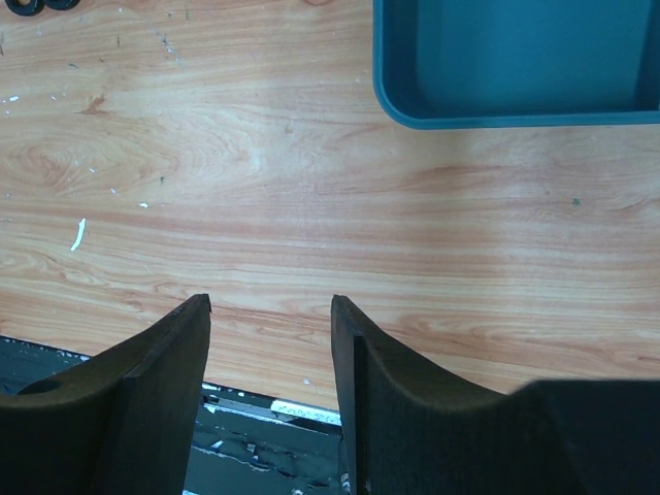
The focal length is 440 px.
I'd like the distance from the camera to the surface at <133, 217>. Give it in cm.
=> 29.8
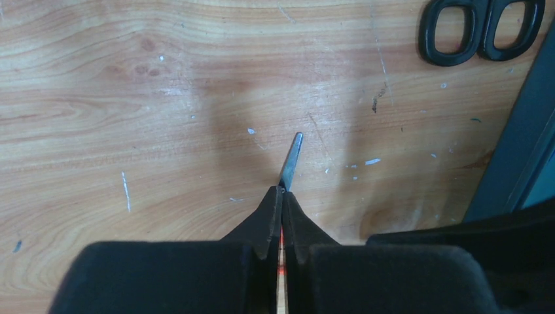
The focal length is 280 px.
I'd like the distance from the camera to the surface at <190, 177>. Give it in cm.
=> 14.6
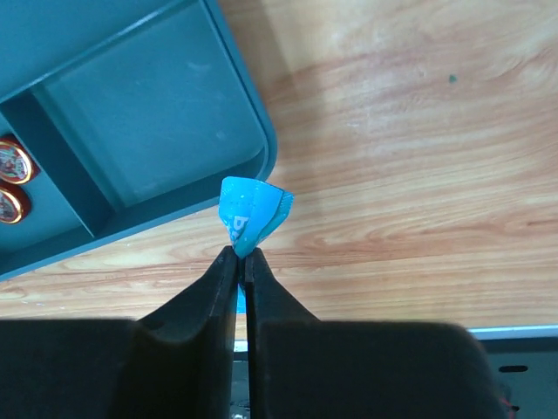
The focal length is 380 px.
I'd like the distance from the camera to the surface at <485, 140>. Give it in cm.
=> 17.5
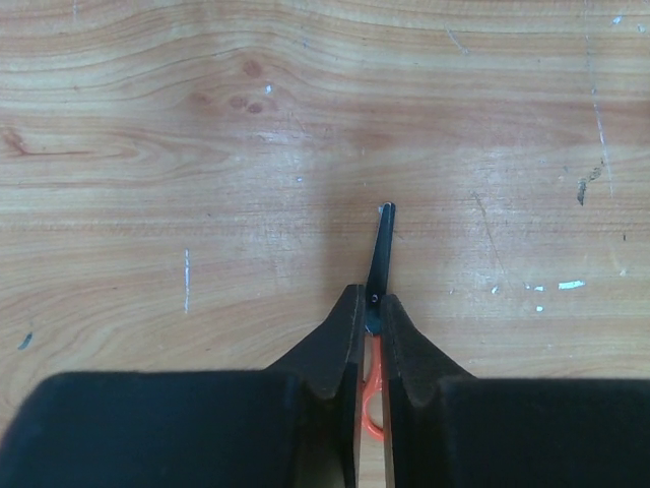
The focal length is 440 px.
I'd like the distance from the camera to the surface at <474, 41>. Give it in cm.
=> 12.5
